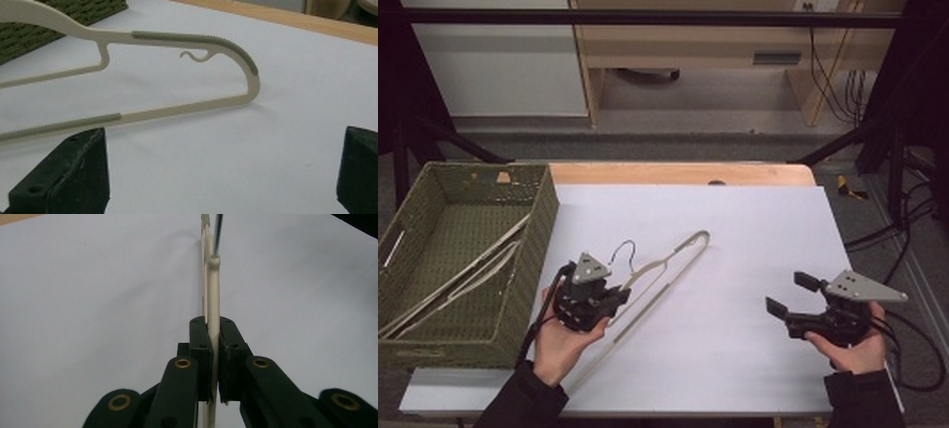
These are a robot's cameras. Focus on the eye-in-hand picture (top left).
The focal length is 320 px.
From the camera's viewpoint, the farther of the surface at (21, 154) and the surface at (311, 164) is the surface at (21, 154).
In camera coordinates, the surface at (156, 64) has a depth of 40.5 cm.
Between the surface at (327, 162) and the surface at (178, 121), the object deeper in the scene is the surface at (178, 121).
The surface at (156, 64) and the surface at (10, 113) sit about 17.2 cm from each other.
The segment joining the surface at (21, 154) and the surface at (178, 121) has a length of 14.8 cm.
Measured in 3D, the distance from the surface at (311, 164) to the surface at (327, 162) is 1.2 cm.
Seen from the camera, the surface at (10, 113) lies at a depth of 35.2 cm.
